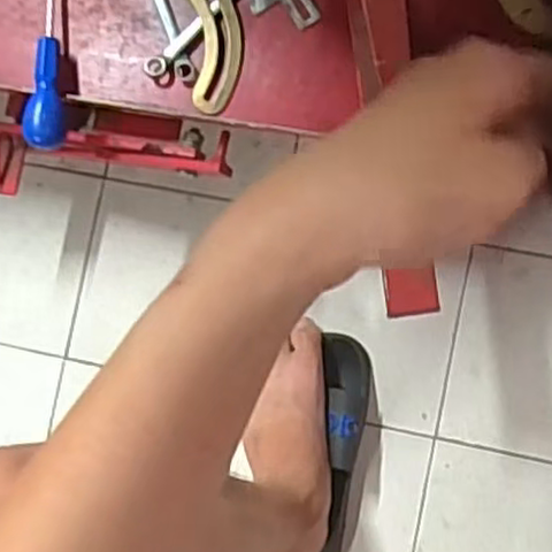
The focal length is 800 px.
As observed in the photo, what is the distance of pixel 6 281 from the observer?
2.870 feet

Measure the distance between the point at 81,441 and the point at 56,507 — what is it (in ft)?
0.066

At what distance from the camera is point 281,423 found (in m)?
0.735

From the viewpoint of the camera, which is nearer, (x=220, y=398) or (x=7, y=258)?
(x=220, y=398)

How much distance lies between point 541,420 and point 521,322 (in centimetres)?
9.7

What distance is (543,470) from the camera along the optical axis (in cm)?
76.1

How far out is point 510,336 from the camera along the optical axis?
778mm

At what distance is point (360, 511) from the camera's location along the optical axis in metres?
0.793

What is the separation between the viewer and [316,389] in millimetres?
757

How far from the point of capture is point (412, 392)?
2.616ft

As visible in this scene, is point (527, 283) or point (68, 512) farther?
point (527, 283)

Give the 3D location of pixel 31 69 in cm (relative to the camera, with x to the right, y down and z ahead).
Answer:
(-20.8, -17.5, 69.5)

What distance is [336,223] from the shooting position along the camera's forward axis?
23.4cm

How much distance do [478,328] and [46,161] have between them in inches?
19.22

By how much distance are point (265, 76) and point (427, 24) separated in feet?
0.466

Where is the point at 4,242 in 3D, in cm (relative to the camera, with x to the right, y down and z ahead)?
(-29.4, -3.6, 87.9)

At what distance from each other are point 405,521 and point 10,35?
22.86 inches

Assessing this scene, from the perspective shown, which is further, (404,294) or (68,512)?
(404,294)

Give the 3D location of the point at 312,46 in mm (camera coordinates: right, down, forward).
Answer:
(30, -187, 656)

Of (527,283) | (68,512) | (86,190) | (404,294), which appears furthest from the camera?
(86,190)

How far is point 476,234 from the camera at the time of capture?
0.241m

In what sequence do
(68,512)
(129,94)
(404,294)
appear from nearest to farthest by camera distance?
(68,512)
(404,294)
(129,94)

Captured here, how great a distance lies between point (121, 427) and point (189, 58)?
0.488 meters
